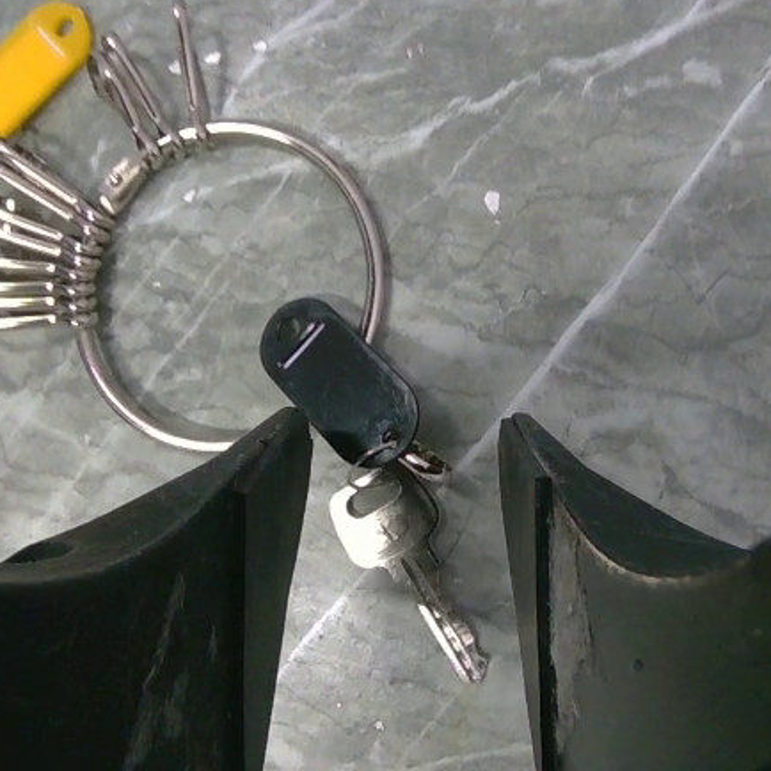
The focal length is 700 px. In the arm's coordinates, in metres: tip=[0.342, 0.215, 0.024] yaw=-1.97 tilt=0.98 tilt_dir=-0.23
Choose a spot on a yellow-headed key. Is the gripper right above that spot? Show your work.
Yellow-headed key: at (23, 70)
Spot straight below the gripper: (420, 417)
Gap right in the picture: about -0.111 m
Gap up in the picture: about 0.092 m
Picture right, in the arm's axes = (cos(yaw), sin(yaw)) = (cos(-1.97), sin(-1.97)) = (-0.389, -0.921)
Picture up, in the arm's axes = (-sin(yaw), cos(yaw)) = (0.921, -0.389)
Move = gap right * picture right + gap up * picture up = -0.111 * (-0.389, -0.921) + 0.092 * (0.921, -0.389) = (0.128, 0.066) m
New position = tip + move = (0.342, 0.215) + (0.128, 0.066) = (0.470, 0.281) m
Distance to move = sqrt(0.128^2 + 0.066^2) = 0.144 m
Lined up (within 0.02 m)? 0.144 >= 0.02, so no
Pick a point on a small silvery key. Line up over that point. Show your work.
Small silvery key: at (384, 514)
Spot straight below the gripper: (420, 417)
Gap right in the picture: about -0.011 m
Gap up in the picture: about -0.023 m
Picture right, in the arm's axes = (cos(yaw), sin(yaw)) = (cos(-1.97), sin(-1.97)) = (-0.389, -0.921)
Picture up, in the arm's axes = (-sin(yaw), cos(yaw)) = (0.921, -0.389)
Move = gap right * picture right + gap up * picture up = -0.011 * (-0.389, -0.921) + (-0.023) * (0.921, -0.389) = (-0.017, 0.019) m
New position = tip + move = (0.342, 0.215) + (-0.017, 0.019) = (0.325, 0.234) m
Distance to move = sqrt((-0.017)^2 + 0.019^2) = 0.025 m
Already lined up (within 0.02 m)? 0.025 >= 0.02, so no
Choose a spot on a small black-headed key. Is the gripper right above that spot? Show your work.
Small black-headed key: at (317, 357)
Spot straight below the gripper: (420, 417)
Gap right in the picture: about -0.024 m
Gap up in the picture: about 0.014 m
Picture right, in the arm's axes = (cos(yaw), sin(yaw)) = (cos(-1.97), sin(-1.97)) = (-0.389, -0.921)
Picture up, in the arm's axes = (-sin(yaw), cos(yaw)) = (0.921, -0.389)
Move = gap right * picture right + gap up * picture up = -0.024 * (-0.389, -0.921) + 0.014 * (0.921, -0.389) = (0.022, 0.017) m
New position = tip + move = (0.342, 0.215) + (0.022, 0.017) = (0.364, 0.232) m
Distance to move = sqrt(0.022^2 + 0.017^2) = 0.028 m
Lined up (within 0.02 m)? 0.028 >= 0.02, so no
